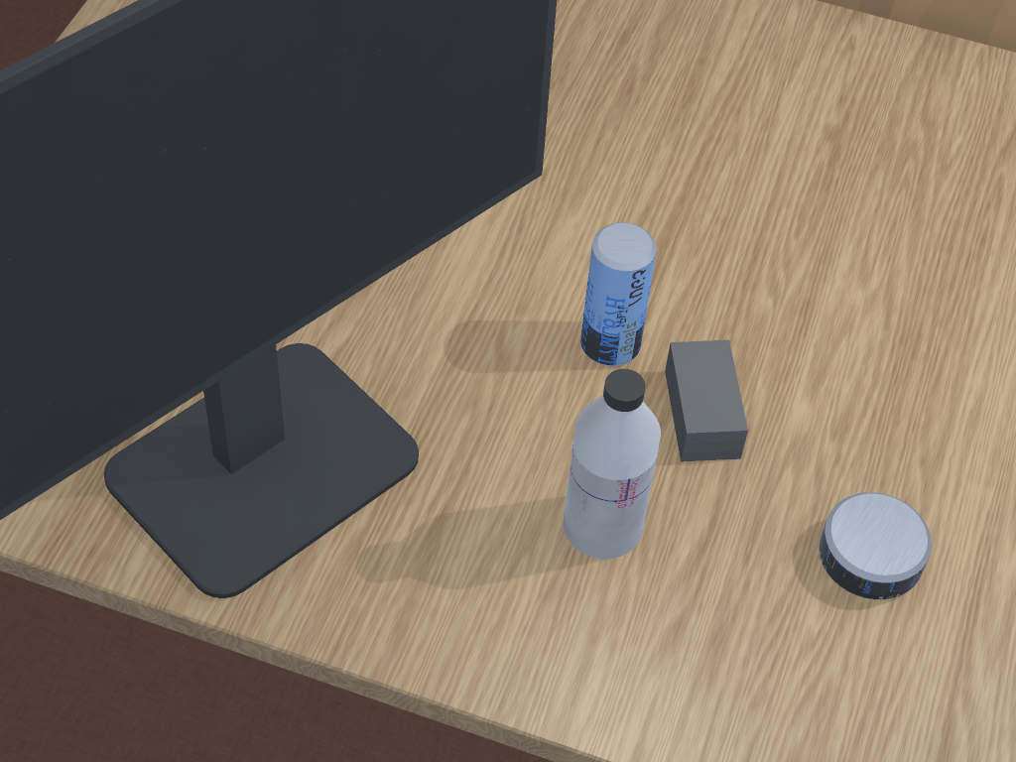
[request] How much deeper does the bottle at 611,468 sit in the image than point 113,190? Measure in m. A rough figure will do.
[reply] 0.2 meters
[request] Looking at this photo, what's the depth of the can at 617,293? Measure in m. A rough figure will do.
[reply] 1.5 meters
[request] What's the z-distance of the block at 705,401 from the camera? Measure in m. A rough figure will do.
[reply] 1.5 meters
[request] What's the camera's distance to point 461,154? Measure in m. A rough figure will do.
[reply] 1.4 meters
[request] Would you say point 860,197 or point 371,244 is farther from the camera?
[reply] Point 860,197
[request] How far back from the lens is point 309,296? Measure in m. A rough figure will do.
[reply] 1.4 meters
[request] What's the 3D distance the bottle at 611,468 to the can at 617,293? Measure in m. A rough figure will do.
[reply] 0.2 meters
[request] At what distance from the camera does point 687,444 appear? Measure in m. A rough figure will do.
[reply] 1.5 meters
